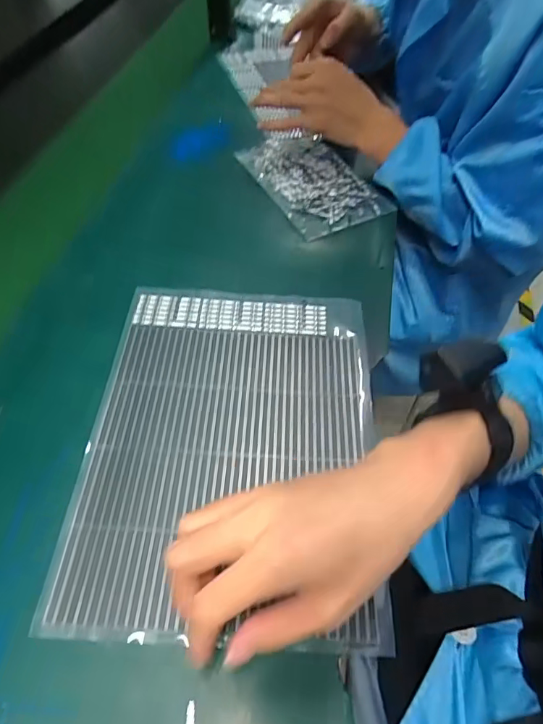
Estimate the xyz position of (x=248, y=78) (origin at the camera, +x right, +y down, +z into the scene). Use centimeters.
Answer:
(-3.7, -45.6, 74.5)

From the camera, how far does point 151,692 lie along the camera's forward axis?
277 millimetres

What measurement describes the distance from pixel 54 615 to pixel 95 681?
49 mm

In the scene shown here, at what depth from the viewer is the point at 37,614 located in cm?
30.2

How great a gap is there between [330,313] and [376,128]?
30.2 centimetres

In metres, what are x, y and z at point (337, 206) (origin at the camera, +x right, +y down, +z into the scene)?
(0.080, -0.190, 0.566)

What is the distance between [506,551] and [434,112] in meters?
0.51

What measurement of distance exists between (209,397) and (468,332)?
51.3cm

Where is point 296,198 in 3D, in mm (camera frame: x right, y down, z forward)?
(31, -202, 573)

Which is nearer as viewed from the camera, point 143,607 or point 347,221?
point 143,607

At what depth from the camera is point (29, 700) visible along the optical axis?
0.27m

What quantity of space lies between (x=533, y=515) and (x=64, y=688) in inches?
16.09

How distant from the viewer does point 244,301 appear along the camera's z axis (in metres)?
0.47

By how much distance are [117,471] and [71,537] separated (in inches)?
2.16

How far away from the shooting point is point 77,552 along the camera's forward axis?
32.5 centimetres

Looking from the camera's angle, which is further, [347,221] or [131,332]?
[347,221]

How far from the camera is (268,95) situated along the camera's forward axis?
1.915 feet

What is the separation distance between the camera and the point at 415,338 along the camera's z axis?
2.456 feet

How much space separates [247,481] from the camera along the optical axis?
0.36m

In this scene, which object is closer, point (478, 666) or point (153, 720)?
point (153, 720)

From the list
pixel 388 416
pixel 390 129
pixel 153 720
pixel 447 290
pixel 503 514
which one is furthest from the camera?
pixel 388 416

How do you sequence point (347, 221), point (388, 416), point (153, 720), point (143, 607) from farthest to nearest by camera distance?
point (388, 416) → point (347, 221) → point (143, 607) → point (153, 720)

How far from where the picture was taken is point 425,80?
0.58 metres
